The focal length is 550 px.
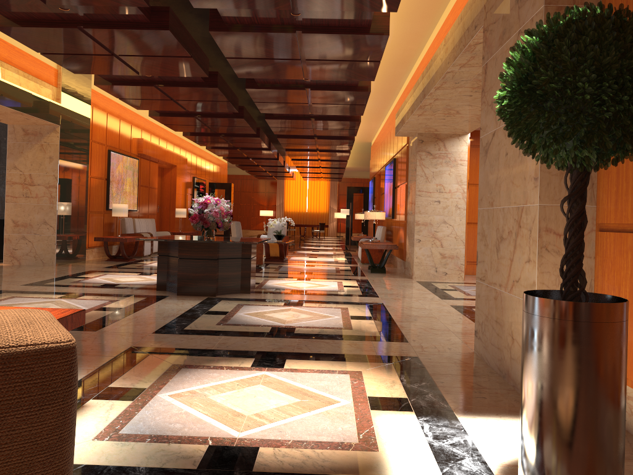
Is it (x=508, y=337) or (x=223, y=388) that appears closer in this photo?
(x=223, y=388)

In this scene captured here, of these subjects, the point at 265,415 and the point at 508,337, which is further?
the point at 508,337

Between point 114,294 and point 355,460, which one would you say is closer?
point 355,460

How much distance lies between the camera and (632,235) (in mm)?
2833

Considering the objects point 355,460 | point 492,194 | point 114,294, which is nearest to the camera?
point 355,460

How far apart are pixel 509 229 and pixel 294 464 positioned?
2.23 meters

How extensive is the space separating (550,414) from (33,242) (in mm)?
10720

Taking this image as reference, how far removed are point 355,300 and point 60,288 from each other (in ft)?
13.4

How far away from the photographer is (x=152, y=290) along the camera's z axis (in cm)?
768

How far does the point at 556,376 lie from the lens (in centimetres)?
209

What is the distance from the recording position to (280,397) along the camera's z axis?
3252 mm

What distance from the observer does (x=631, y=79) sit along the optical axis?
1938mm

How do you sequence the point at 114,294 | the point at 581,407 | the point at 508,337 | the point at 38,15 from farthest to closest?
1. the point at 114,294
2. the point at 38,15
3. the point at 508,337
4. the point at 581,407

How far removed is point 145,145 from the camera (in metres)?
15.4

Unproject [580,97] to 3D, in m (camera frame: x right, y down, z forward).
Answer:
(0.94, -0.42, 1.96)

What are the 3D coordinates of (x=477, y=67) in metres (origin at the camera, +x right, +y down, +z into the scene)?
(1.72, -1.58, 5.86)

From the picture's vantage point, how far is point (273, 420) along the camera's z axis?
2891 millimetres

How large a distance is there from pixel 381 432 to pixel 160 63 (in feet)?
22.2

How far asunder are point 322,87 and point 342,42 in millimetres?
2583

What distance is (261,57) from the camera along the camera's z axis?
7.57m

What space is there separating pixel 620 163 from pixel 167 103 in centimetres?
941

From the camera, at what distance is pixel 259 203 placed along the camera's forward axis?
115 ft

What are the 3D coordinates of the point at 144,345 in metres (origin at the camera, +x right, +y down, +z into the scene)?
(-1.39, 1.05, 4.45)
